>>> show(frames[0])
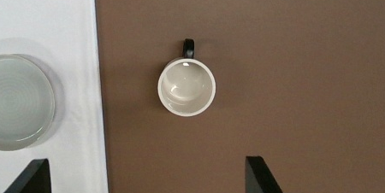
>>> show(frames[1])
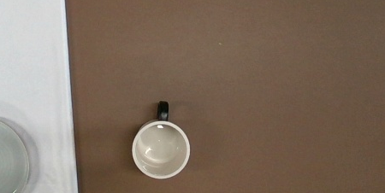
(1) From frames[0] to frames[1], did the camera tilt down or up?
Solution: Up
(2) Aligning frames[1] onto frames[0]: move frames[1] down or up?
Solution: Up
